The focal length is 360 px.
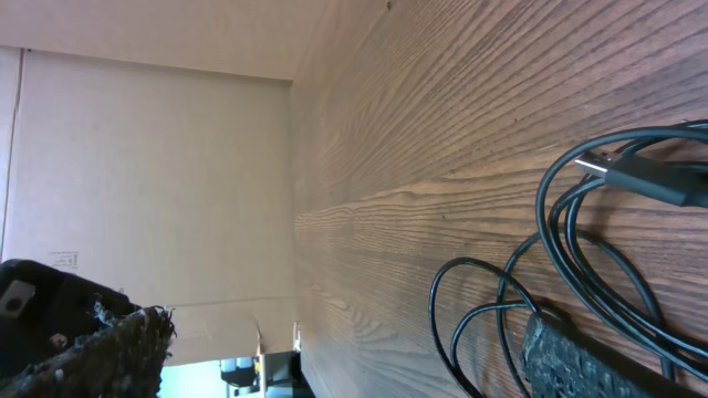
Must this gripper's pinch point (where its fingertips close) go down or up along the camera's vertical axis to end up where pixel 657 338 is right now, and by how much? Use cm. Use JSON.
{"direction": "down", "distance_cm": 2.7}

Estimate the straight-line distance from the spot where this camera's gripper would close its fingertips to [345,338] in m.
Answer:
0.538

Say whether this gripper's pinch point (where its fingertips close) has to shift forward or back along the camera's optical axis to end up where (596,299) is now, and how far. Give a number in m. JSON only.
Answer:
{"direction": "forward", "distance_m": 0.079}

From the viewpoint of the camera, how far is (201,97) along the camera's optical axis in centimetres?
98.5

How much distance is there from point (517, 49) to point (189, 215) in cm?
90.4

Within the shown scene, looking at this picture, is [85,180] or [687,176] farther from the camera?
[85,180]

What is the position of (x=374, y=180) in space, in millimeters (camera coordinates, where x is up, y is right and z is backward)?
(21, 30, -462)

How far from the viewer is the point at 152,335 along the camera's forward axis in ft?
0.275

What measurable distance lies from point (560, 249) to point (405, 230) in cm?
20.6

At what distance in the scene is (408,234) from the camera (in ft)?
1.244

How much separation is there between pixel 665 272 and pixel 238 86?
40.98 inches

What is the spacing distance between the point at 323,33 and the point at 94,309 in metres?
0.629

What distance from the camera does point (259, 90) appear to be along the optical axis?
1.042 m

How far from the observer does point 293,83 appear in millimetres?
995

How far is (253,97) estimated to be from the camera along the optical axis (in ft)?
3.395

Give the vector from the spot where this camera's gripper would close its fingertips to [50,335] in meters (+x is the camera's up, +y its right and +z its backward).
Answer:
(-0.026, -0.132, -0.062)

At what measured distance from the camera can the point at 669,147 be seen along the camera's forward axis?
15.3 centimetres

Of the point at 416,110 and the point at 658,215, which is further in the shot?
the point at 416,110

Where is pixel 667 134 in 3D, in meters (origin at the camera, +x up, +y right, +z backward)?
(0.025, 0.127, -0.143)

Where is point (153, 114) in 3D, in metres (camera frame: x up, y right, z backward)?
(0.218, -0.521, -0.940)

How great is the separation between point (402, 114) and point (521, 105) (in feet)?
0.558

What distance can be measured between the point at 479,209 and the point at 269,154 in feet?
2.765

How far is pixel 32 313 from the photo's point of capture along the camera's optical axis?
17.2cm

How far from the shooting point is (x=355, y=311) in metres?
0.542

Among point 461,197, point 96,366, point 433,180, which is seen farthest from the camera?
point 433,180

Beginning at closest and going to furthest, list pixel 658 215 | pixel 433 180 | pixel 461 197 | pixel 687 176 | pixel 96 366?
pixel 96 366
pixel 687 176
pixel 658 215
pixel 461 197
pixel 433 180
